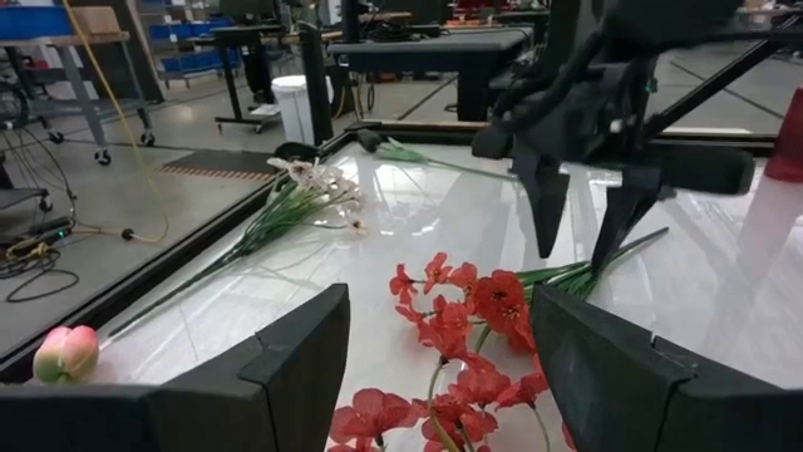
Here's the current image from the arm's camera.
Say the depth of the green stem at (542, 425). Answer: Approximately 24.1 centimetres.
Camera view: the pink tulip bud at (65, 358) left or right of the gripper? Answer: Left.
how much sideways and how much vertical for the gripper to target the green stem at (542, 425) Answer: Right by 7.2 centimetres, down by 13.6 centimetres.
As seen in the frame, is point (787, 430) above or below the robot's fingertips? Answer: Below.
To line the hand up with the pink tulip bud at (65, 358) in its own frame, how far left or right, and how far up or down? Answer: Left by 24.0 centimetres, down by 11.9 centimetres.
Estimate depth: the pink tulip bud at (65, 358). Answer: Approximately 27.2 centimetres.
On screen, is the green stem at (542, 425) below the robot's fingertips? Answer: Yes.
